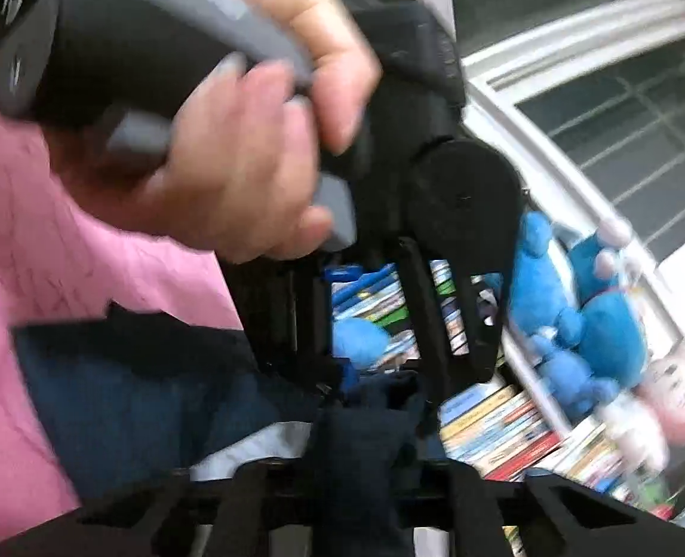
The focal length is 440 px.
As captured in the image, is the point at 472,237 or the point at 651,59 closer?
the point at 472,237

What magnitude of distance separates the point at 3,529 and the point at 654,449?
69.7cm

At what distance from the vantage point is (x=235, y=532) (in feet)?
0.200

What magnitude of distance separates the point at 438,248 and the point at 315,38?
76 millimetres

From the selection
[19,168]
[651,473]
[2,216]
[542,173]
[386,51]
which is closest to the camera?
[386,51]

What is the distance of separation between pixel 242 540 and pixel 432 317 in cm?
11.3

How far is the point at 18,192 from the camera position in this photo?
0.164 m

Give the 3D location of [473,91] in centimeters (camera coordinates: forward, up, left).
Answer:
(95.4, 44.7, -29.9)

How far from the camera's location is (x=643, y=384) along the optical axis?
0.545 metres

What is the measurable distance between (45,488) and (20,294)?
0.074 m

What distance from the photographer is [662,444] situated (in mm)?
492

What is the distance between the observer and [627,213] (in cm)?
86.4

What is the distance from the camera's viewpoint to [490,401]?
0.564 m

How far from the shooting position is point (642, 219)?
2.776ft

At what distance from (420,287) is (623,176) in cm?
102.4

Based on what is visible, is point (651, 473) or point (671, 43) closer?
point (651, 473)

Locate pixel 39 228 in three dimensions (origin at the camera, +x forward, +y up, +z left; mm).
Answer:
(168, 27, 137)

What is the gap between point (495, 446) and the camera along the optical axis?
0.533 metres

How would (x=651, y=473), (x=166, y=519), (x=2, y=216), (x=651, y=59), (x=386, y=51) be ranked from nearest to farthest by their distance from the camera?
(x=166, y=519), (x=386, y=51), (x=2, y=216), (x=651, y=473), (x=651, y=59)

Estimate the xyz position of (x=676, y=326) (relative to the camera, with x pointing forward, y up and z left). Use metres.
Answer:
(0.628, -0.065, -0.595)

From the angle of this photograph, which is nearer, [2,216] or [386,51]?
[386,51]

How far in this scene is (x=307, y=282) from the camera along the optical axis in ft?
0.581

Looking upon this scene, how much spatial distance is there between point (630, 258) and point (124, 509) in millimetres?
699
